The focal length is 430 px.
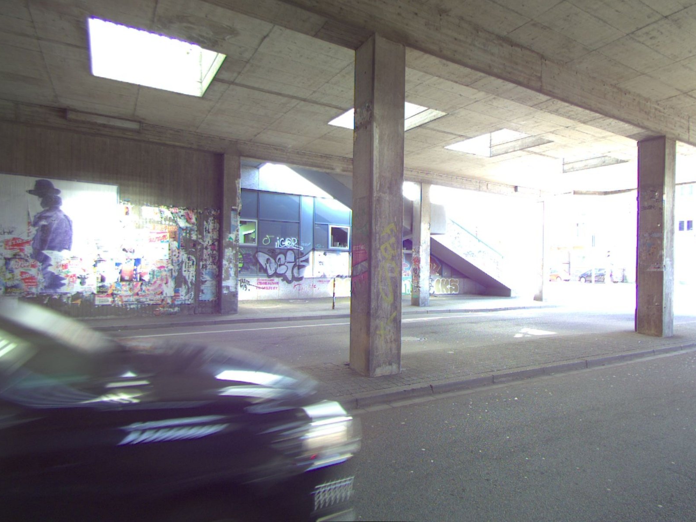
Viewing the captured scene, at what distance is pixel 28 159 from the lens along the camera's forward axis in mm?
10467

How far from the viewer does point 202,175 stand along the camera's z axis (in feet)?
40.5

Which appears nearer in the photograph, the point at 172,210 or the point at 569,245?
the point at 172,210

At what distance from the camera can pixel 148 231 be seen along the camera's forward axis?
11.7m

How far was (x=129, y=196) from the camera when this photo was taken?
1150cm

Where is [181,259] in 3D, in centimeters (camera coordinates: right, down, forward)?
(-459, -6, 1208)

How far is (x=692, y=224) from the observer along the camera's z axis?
133 ft

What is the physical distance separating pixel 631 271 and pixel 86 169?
1316cm

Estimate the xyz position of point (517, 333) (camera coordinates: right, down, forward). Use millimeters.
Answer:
(3632, 1496, 8965)

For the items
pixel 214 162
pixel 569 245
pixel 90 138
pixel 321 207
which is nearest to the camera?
pixel 90 138

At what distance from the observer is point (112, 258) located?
447 inches

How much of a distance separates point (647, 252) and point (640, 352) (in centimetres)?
273

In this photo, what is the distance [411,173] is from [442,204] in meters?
5.85

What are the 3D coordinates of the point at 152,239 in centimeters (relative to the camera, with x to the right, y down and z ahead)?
(-521, -56, 1175)

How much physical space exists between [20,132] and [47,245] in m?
2.59

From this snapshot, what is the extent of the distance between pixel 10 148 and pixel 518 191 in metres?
17.3

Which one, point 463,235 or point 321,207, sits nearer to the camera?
point 321,207

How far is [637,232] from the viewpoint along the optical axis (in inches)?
353

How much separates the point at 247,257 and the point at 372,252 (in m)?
12.0

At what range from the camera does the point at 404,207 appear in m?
16.3

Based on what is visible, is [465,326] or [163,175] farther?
[163,175]

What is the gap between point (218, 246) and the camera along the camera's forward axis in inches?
490

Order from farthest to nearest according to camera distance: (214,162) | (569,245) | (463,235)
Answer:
(569,245) → (463,235) → (214,162)
